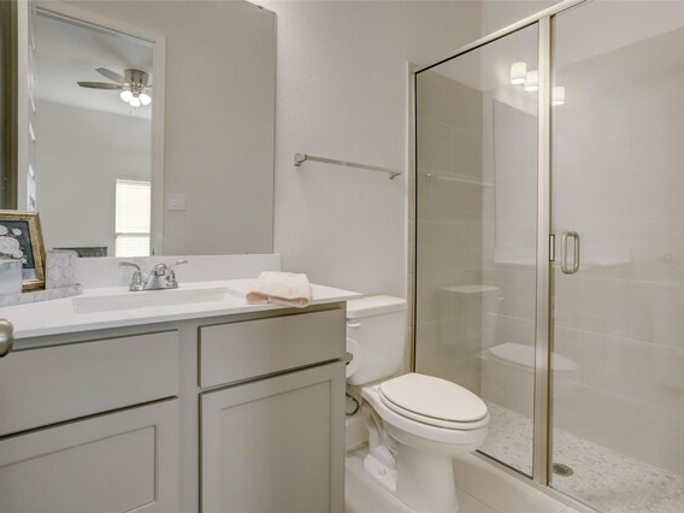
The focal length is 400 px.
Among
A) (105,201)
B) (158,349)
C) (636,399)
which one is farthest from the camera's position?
(636,399)

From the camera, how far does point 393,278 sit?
2077 millimetres

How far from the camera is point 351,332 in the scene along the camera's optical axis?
161 centimetres

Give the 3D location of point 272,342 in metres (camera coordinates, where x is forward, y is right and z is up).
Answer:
(1.07, -0.19, -0.23)

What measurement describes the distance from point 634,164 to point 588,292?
602mm

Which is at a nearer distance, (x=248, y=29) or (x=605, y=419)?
(x=248, y=29)

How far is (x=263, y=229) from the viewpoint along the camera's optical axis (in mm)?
1584

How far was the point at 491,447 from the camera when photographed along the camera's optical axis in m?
1.87

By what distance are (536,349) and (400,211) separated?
924mm

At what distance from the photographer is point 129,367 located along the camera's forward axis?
865mm

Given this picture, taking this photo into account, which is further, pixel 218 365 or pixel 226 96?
pixel 226 96

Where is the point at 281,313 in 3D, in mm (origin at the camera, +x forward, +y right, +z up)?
(1097, -167, -158)

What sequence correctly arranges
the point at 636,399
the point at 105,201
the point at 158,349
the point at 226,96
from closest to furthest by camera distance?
the point at 158,349
the point at 105,201
the point at 226,96
the point at 636,399

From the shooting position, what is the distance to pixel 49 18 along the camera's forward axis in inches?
46.6

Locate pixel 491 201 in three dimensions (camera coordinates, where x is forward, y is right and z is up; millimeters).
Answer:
(2005, 764, 279)

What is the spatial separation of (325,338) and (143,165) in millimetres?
833

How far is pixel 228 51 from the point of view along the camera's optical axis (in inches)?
59.0

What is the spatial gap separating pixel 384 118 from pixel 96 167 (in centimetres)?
132

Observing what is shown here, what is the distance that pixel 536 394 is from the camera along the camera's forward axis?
1664mm

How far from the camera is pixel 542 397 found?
164 cm

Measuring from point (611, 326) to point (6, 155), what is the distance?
2.38 m

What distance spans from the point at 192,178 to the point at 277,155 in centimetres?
36

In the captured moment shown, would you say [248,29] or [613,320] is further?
[613,320]
